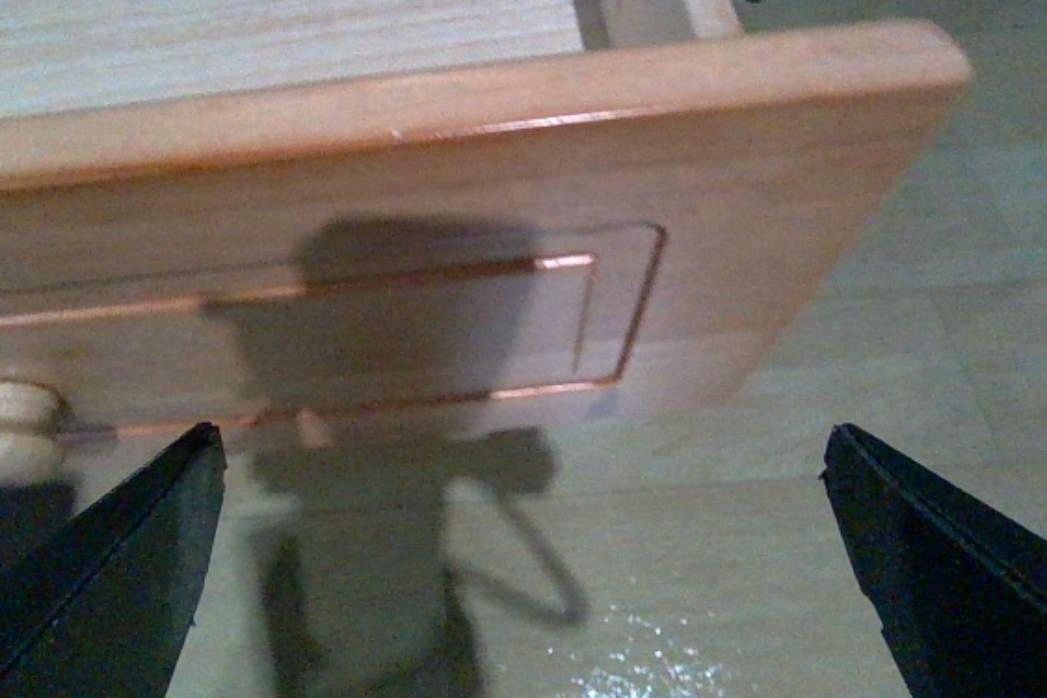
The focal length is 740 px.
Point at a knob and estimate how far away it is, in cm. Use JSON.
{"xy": [4, 427], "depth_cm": 16.3}
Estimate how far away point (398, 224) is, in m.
0.129
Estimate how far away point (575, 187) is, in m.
0.124
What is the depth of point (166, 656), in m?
0.085
